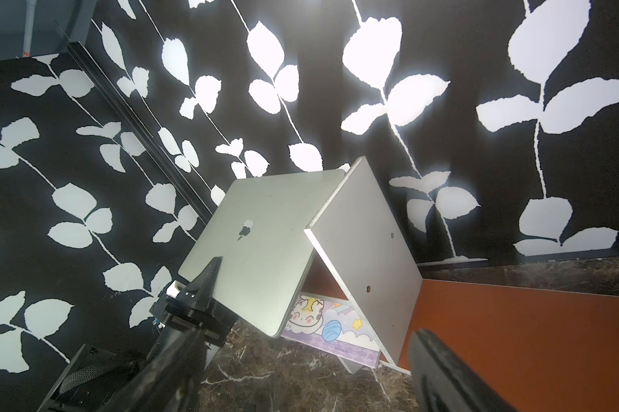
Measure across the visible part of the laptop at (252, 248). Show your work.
Actual size: about 20.2 cm
Edges: (227, 307), (285, 174)
Size in the image = sqrt((285 - 227)^2 + (307 - 174)^2) = 145 px
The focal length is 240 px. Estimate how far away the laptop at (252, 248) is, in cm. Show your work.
Depth = focal length * actual size / size in the image = 240 * 20.2 / 145 = 33.4 cm
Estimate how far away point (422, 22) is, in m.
0.364
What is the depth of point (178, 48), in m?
0.570
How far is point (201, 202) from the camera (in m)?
0.883
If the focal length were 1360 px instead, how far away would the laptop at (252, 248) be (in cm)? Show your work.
Depth = focal length * actual size / size in the image = 1360 * 20.2 / 145 = 189.5 cm
